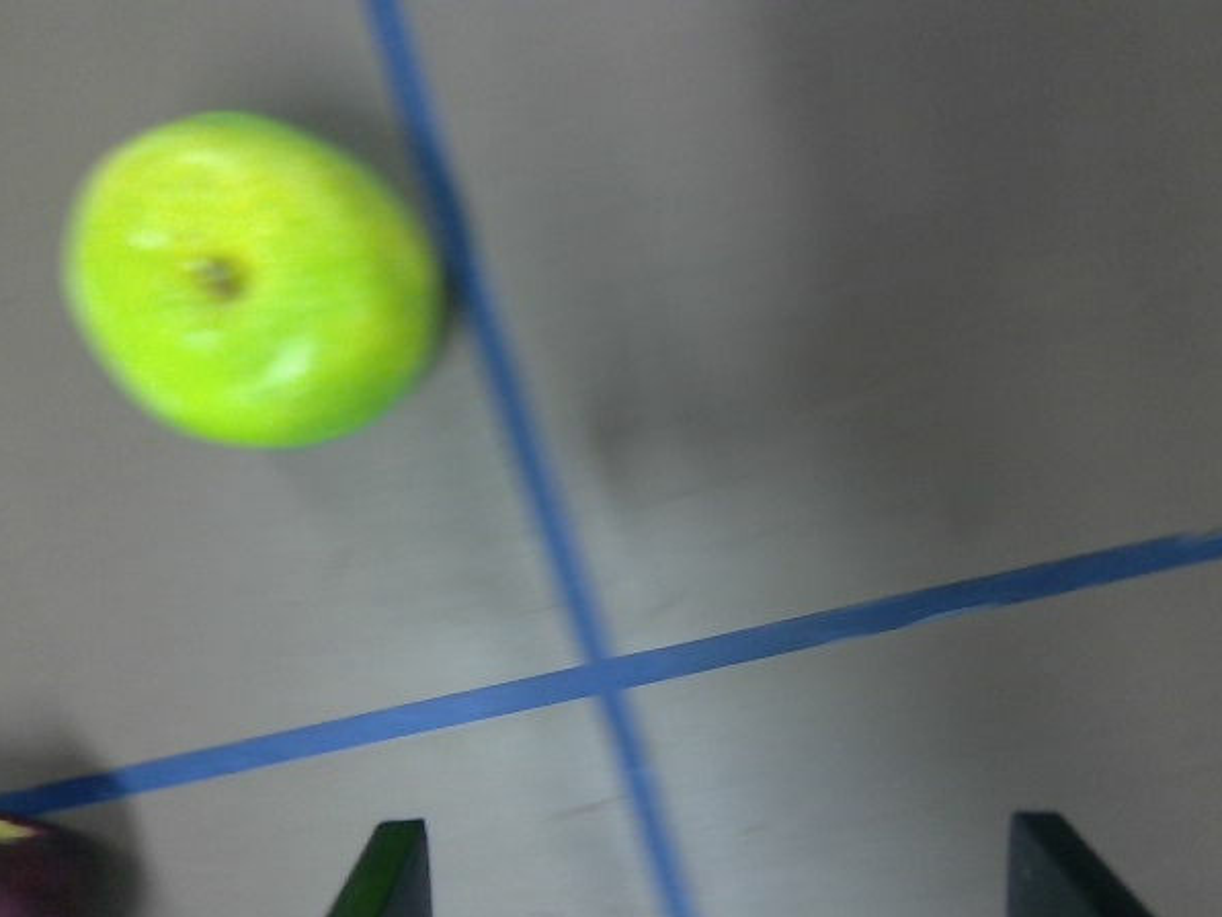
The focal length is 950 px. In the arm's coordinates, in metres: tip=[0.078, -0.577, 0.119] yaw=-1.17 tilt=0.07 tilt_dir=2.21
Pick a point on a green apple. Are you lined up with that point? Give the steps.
Green apple: at (253, 286)
Where the gripper would land: (712, 632)
Gap right in the image ≈ -0.103 m
Gap up in the image ≈ 0.100 m
Image right, in the arm's axes = (cos(yaw), sin(yaw)) = (cos(-1.17), sin(-1.17)) = (0.390, -0.921)
Image up, in the arm's axes = (-sin(yaw), cos(yaw)) = (0.921, 0.390)
Move = gap right × image right + gap up × image up = -0.103 × (0.390, -0.921) + 0.100 × (0.921, 0.390) = (0.052, 0.134) m
New position = tip + move = (0.078, -0.577) + (0.052, 0.134) = (0.130, -0.443) m
Distance to move = √(0.052² + 0.134²) = 0.144 m
Lined up (within 0.02 m)? 0.144 ≥ 0.02, so no
